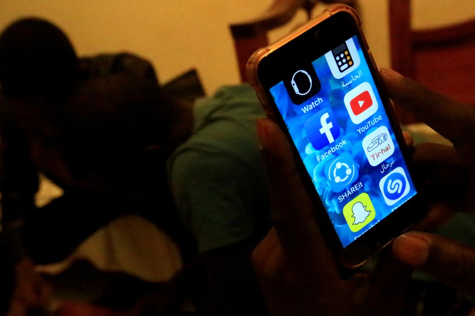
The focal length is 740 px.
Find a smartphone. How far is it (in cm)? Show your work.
Location: (338, 132)
Opposite edges: (303, 26), (380, 247)
Span in the image = √((380 − 303)² + (247 − 26)²) = 234 px
Real span ≈ 13.3 cm
Depth = focal length × real span / span in the image = 740 × 13.3 / 234 = 42.1 cm
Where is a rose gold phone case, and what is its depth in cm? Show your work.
Location: (290, 37)
Opposite edges: (296, 29), (361, 265)
Span in the image = √((361 − 296)² + (265 − 29)²) = 245 px
Real span ≈ 13.0 cm
Depth = focal length × real span / span in the image = 740 × 13.0 / 245 = 39.3 cm
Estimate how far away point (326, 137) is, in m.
0.411
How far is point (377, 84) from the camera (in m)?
0.429
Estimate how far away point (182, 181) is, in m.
0.611
